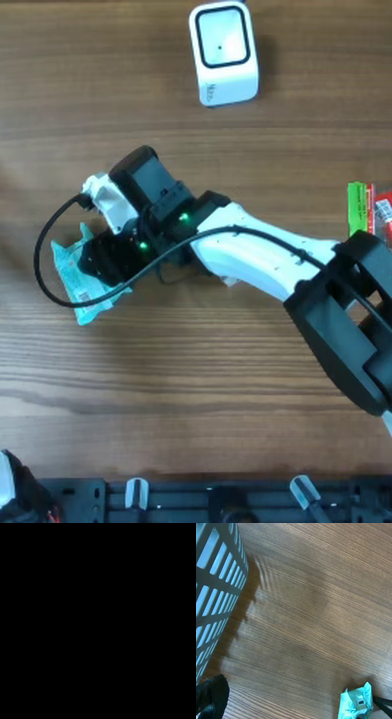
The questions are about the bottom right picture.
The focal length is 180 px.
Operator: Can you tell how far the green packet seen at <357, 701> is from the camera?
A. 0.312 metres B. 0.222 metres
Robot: A
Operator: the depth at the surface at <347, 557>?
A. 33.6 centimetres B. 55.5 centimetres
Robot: A
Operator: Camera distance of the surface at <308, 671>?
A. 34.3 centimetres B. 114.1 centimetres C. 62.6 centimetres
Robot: A
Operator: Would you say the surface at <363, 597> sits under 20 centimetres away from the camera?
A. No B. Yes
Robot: A
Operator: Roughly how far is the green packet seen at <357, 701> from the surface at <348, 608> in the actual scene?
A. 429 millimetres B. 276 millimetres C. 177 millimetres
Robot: C
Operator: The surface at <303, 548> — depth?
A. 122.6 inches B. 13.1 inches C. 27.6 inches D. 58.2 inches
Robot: B
